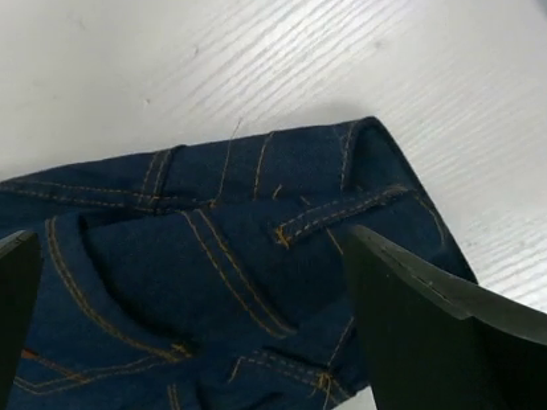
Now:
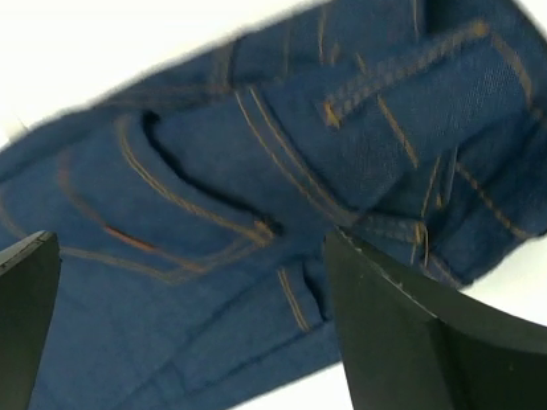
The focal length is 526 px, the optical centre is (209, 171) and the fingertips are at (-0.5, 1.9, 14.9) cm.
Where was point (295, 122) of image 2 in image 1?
[245, 243]
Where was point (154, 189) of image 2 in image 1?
[72, 297]
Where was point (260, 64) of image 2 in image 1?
[194, 182]
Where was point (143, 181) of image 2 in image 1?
[63, 287]
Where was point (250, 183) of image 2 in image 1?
[181, 300]
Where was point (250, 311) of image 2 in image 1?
out of view
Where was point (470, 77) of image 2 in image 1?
[401, 220]
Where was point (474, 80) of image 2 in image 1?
[405, 222]
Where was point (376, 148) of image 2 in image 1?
[321, 272]
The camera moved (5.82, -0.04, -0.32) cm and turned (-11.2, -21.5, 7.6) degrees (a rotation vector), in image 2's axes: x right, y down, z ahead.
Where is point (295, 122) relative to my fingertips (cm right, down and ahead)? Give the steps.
Same point in image 1: (245, 243)
Lens distortion: small
With the camera's turn undone = (245, 243) rotated by (11.2, 21.5, -7.6) degrees = (461, 121)
Parallax in x = 461 - 295 = 166 px
Pixels from centre = 461 - 209 = 252 px
Depth = (focal length * move right - pixels from centre * move ahead) / parallax = (526 * 5.82 - 252 * (-0.32)) / 166 = (3061.32 - (-80.64)) / 166 = 3141.96 / 166 = 18.9 cm
Right of the camera = (x - centre x) * depth / focal length = (295 - 209) * 18.9 / 526 = 3.1 cm
Down from the camera = (y - centre y) * depth / focal length = (122 - 171) * 18.9 / 526 = -1.8 cm
Offset = (right, down, depth) - fingertips = (3.1, -1.8, 18.9) - (-0.5, 1.9, 14.9) = (3.6, -3.7, 4.0) cm
Between the fingers? no
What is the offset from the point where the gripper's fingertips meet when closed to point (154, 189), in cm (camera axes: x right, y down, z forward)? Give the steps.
Same point in image 1: (72, 297)
Lens distortion: small
With the camera's turn undone = (72, 297) rotated by (11.2, 21.5, -7.6) degrees = (284, 193)
Parallax in x = 284 - 154 = 130 px
Pixels from centre = 284 - 209 = 75 px
Depth = (focal length * move right - pixels from centre * move ahead) / parallax = (526 * 5.82 - 75 * (-0.32)) / 130 = (3061.32 - (-24)) / 130 = 3085.32 / 130 = 23.7 cm
Right of the camera = (x - centre x) * depth / focal length = (154 - 209) * 23.7 / 526 = -2.5 cm
Down from the camera = (y - centre y) * depth / focal length = (189 - 171) * 23.7 / 526 = 0.8 cm
Offset = (right, down, depth) - fingertips = (-2.5, 0.8, 23.7) - (-0.5, 1.9, 14.9) = (-2.0, -1.1, 8.8) cm
Between the fingers? no
